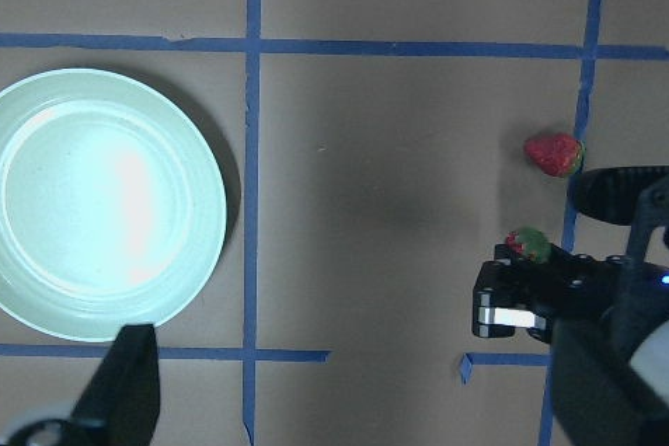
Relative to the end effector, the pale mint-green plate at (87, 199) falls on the left.
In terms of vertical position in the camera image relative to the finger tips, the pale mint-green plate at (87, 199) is further up.
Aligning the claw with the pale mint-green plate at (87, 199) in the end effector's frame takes 18.0 centimeters left and 4.1 centimeters down.
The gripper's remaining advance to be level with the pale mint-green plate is 31.9 centimeters.
